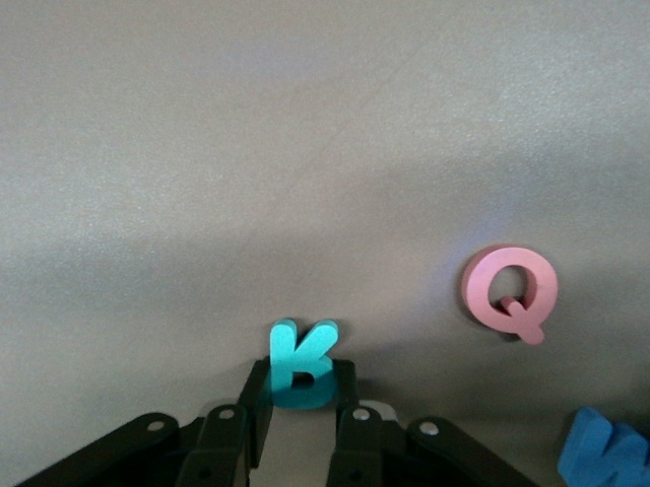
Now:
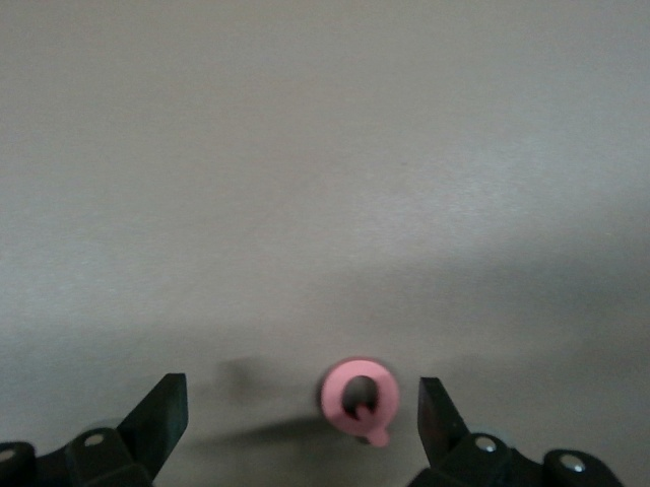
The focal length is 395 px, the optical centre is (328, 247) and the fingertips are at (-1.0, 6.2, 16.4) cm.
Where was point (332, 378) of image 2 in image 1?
[478, 268]
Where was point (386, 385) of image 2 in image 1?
[544, 275]
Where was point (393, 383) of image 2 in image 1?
[552, 272]
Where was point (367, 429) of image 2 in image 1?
[519, 325]
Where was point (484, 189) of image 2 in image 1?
out of view
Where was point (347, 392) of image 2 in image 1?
[494, 284]
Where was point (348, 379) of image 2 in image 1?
[498, 270]
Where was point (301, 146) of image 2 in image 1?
out of view
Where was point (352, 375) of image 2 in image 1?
[503, 265]
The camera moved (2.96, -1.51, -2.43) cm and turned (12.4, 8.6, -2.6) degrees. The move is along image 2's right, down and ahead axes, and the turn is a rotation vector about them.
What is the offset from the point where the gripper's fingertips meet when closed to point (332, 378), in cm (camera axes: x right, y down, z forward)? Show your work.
Same point in image 1: (478, 268)
Lens distortion: small
Without the rotation = (478, 268) rotated by (-12.4, -8.6, 2.6) degrees = (414, 359)
Shift in x = 414 - 332 = 82 px
Pixels from centre = 414 - 328 = 86 px
Depth = (focal length * move right - pixels from centre * move ahead) / shift = (395 * 2.96 - 86 * (-2.43)) / 82 = (1169.2 - (-208.98)) / 82 = 1378.18 / 82 = 16.8 cm
Right of the camera = (x - centre x) * depth / focal length = (332 - 328) * 16.8 / 395 = 0.2 cm
Down from the camera = (y - centre y) * depth / focal length = (378 - 247) * 16.8 / 395 = 5.6 cm
Offset = (right, down, depth) - fingertips = (0.2, 5.6, 16.8) - (-1.0, 6.2, 16.4) = (1.2, -0.6, 0.4) cm
Would the fingertips close on that exact spot? yes
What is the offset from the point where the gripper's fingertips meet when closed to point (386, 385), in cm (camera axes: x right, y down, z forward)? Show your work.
Same point in image 1: (544, 275)
Lens distortion: small
Without the rotation = (544, 275) rotated by (-12.4, -8.6, 2.6) degrees = (476, 367)
Shift in x = 476 - 386 = 90 px
Pixels from centre = 476 - 328 = 148 px
Depth = (focal length * move right - pixels from centre * move ahead) / shift = (395 * 2.96 - 148 * (-2.43)) / 90 = (1169.2 - (-359.64)) / 90 = 1528.84 / 90 = 17.0 cm
Right of the camera = (x - centre x) * depth / focal length = (386 - 328) * 17.0 / 395 = 2.5 cm
Down from the camera = (y - centre y) * depth / focal length = (385 - 247) * 17.0 / 395 = 5.9 cm
Offset = (right, down, depth) - fingertips = (2.5, 5.9, 17.0) - (-1.0, 6.2, 16.4) = (3.5, -0.3, 0.6) cm
Would the fingertips close on that exact spot? maybe
